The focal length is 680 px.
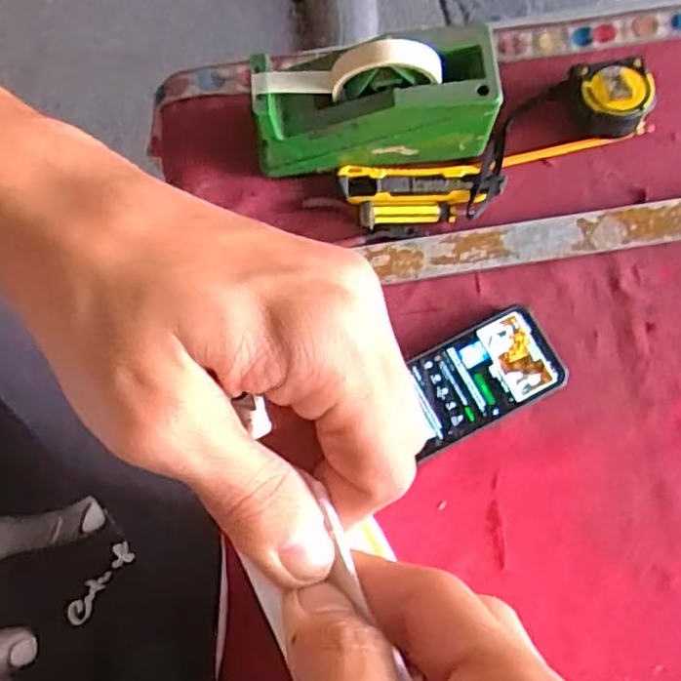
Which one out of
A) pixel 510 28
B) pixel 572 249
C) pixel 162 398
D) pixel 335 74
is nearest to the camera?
pixel 162 398

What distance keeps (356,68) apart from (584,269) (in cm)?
26.1

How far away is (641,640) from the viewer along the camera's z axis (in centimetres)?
51.3

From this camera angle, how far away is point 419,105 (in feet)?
1.79

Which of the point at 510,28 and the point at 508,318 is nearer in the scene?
the point at 508,318

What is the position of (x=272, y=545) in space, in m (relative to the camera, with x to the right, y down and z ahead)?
(-0.015, 0.047, 0.154)

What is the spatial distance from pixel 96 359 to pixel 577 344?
51.7cm

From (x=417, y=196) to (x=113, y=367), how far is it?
0.50 meters

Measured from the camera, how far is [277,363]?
0.461 feet

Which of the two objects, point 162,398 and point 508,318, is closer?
point 162,398

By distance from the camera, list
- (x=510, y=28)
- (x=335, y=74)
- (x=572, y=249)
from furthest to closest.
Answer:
1. (x=510, y=28)
2. (x=572, y=249)
3. (x=335, y=74)

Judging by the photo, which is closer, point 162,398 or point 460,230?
point 162,398

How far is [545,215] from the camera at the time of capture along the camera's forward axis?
2.030 feet

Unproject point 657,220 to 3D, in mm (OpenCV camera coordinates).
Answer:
(279, -106, 595)

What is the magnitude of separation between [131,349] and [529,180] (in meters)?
0.55

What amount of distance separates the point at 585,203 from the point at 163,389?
0.57 meters

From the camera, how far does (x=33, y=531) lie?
0.803 ft

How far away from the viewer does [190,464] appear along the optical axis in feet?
0.45

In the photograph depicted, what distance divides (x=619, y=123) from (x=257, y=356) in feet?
1.86

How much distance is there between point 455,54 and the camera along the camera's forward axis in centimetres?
54.6

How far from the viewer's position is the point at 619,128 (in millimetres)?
606

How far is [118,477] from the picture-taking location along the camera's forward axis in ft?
0.90

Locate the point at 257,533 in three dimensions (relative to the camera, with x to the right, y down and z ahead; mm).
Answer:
(-19, 43, 151)
